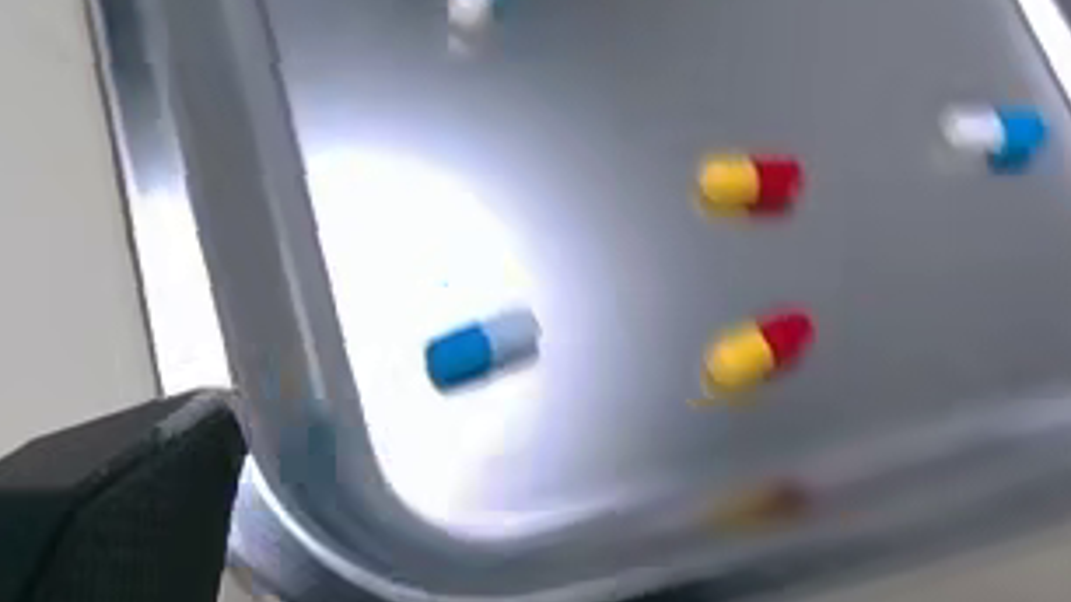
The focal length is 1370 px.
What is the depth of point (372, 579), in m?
0.19
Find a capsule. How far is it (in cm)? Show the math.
Location: (736, 183)
Edges: (698, 182), (799, 182)
Apparent size = 799 - 698 = 101 px
Actual size: about 1.9 cm
Depth = focal length * actual size / apparent size = 1370 * 1.9 / 101 = 25.8 cm
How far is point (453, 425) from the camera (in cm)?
22.5
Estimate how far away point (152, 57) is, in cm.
22.1
